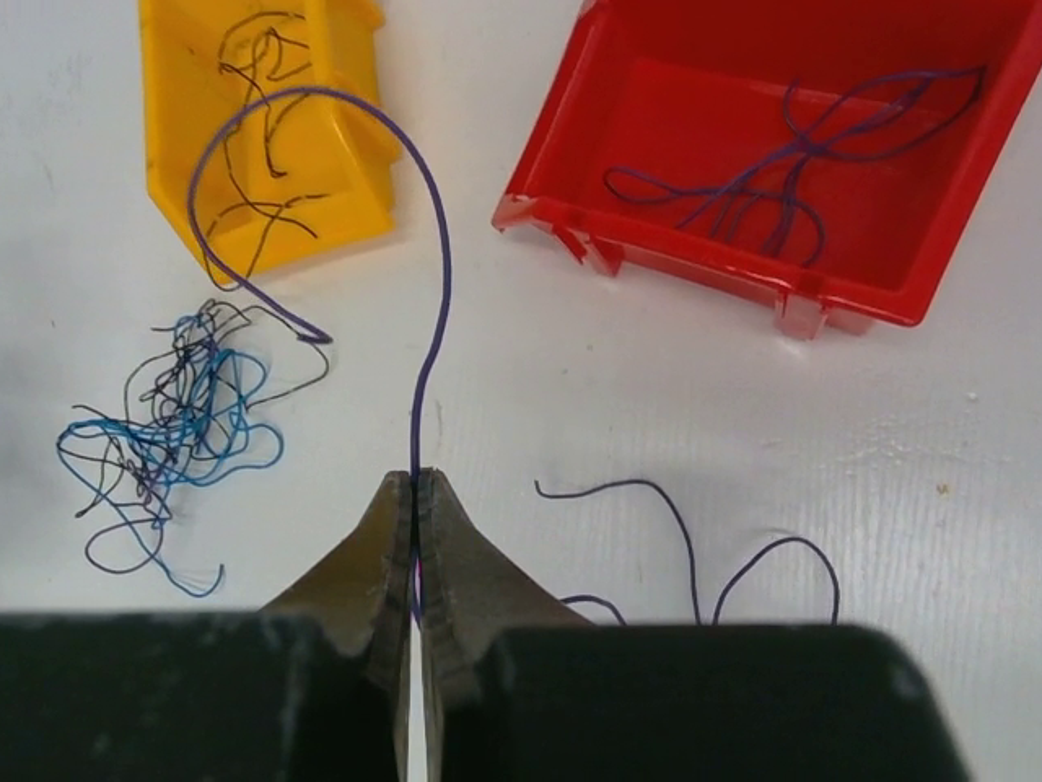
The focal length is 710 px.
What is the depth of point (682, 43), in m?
0.328
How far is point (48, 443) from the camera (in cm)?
51.1
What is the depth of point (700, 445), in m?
0.323
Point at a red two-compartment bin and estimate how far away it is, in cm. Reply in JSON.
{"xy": [687, 85], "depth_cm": 34.1}
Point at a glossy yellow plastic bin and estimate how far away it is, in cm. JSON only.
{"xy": [261, 41], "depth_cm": 44.9}
